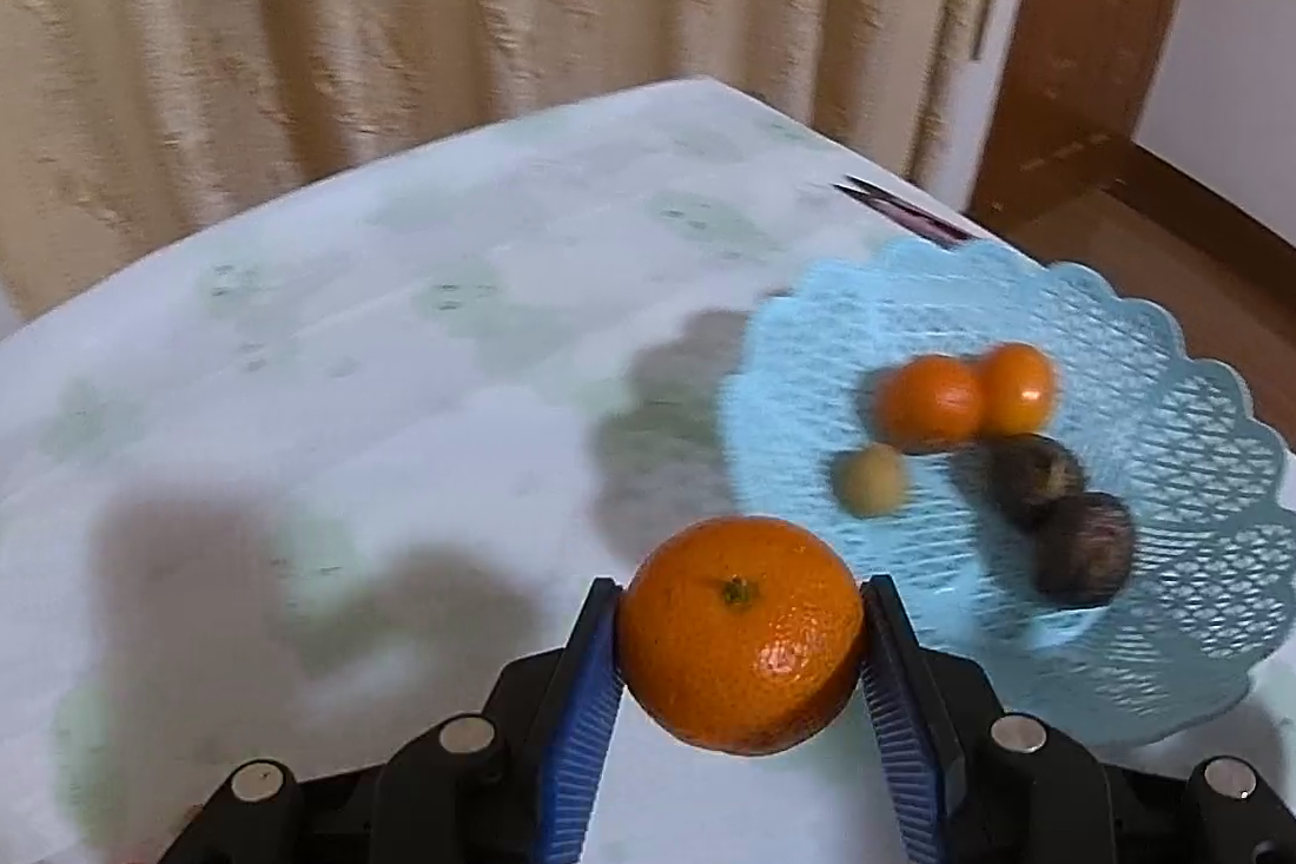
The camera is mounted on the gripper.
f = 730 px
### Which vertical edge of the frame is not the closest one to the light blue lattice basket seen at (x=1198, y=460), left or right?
left

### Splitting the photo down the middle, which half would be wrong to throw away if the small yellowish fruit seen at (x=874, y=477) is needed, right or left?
right

